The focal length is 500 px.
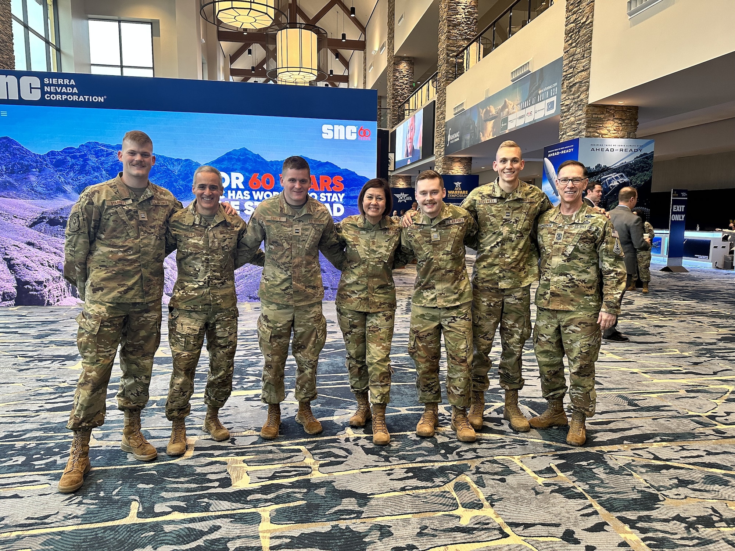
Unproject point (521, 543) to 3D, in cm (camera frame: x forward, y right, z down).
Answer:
(197, 61, 107)

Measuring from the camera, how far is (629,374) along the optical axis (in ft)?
13.5

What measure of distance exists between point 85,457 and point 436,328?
6.40ft

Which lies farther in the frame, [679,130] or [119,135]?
[679,130]

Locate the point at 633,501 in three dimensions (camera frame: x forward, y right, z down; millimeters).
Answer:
(2281, 1225, 1039)

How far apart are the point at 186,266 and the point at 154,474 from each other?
108 cm

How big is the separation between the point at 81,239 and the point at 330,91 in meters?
4.91

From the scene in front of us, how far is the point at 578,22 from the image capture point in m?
8.55

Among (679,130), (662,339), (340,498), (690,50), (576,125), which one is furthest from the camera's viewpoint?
(679,130)

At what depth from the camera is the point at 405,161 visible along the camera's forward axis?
64.2 feet

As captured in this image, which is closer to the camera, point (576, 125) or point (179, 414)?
point (179, 414)

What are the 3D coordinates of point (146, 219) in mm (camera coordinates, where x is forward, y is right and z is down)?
(2646, -1182, -301)

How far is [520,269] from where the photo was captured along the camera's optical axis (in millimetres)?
2922

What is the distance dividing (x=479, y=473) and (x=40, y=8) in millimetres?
16737

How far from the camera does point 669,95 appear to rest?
26.2ft

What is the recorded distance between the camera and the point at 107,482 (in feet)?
7.92

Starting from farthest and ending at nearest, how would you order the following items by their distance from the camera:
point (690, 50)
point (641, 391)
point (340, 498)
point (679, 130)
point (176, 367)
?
point (679, 130) → point (690, 50) → point (641, 391) → point (176, 367) → point (340, 498)

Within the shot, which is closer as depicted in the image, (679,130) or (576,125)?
(576,125)

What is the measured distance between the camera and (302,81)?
12.0 meters

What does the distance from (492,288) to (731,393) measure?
2231mm

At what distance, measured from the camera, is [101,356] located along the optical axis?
8.20ft

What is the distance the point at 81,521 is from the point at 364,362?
5.15 feet

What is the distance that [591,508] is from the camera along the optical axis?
221 cm
